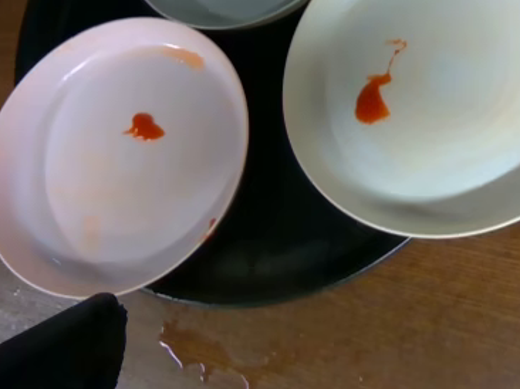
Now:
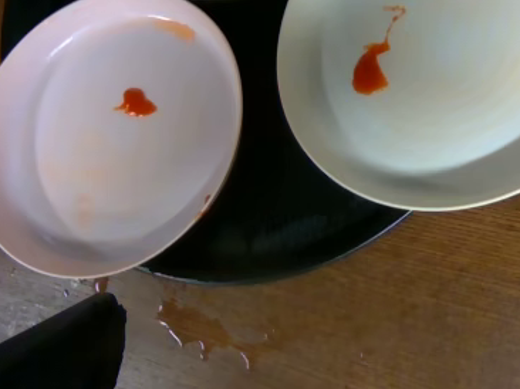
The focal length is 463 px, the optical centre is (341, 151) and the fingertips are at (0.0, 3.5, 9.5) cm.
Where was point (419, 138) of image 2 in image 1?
[419, 167]
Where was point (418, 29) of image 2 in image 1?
[418, 62]
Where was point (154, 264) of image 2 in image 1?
[158, 286]
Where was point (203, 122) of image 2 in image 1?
[210, 148]
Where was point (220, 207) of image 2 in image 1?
[224, 231]
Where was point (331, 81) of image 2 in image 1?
[335, 110]
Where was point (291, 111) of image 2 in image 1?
[294, 137]
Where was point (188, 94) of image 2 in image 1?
[195, 120]
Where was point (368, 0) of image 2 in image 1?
[371, 34]
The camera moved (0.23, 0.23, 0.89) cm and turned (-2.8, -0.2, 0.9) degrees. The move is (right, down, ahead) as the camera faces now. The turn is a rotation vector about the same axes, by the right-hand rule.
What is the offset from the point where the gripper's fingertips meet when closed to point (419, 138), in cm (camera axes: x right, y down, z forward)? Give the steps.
Same point in image 1: (419, 167)
Lens distortion: small
Without the rotation = (419, 167) rotated by (2.8, 0.2, -0.9) degrees = (421, 143)
Parallax in y = 143 - 138 = 5 px, too small to triangulate
Depth by eye ~ 24.0 cm
Right of the camera = (x - centre x) * depth / focal length = (419 - 341) * 24.0 / 463 = 4.0 cm
Down from the camera = (y - centre y) * depth / focal length = (138 - 151) * 24.0 / 463 = -0.7 cm
Offset = (right, down, depth) - fingertips = (4.0, -0.7, 24.0) - (0.0, 3.5, 9.5) = (4.0, -4.2, 14.5) cm
Would the fingertips close on that exact spot? no
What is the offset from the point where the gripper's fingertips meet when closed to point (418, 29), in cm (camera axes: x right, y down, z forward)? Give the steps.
Same point in image 1: (418, 62)
Lens distortion: small
Without the rotation = (418, 62) rotated by (2.8, 0.2, -0.9) degrees = (419, 37)
Parallax in y = 37 - 29 = 8 px, too small to triangulate
Depth by eye ~ 25.1 cm
Right of the camera = (x - centre x) * depth / focal length = (418 - 341) * 25.1 / 463 = 4.2 cm
Down from the camera = (y - centre y) * depth / focal length = (29 - 151) * 25.1 / 463 = -6.6 cm
Offset = (right, down, depth) - fingertips = (4.2, -6.6, 25.1) - (0.0, 3.5, 9.5) = (4.2, -10.1, 15.6) cm
Would the fingertips close on that exact spot? no
